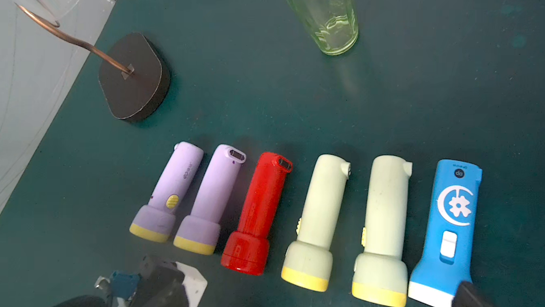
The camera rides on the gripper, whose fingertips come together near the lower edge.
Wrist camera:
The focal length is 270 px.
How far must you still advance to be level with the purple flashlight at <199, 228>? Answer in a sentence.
The approach depth from the fingertips to the purple flashlight at <199, 228> is about 17.3 cm.

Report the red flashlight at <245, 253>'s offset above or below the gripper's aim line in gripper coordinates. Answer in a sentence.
The up/down offset of the red flashlight at <245, 253> from the tool axis, in the gripper's own frame, is 13.4 cm down.

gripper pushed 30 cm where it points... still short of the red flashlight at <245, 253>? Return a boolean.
false

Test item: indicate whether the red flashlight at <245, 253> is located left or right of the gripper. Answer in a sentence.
The lateral correction needed for the red flashlight at <245, 253> is to the left.

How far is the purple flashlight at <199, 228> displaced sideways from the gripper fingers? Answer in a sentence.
Lining my fingers up with the purple flashlight at <199, 228> takes a sideways move of 13.2 cm to the left.

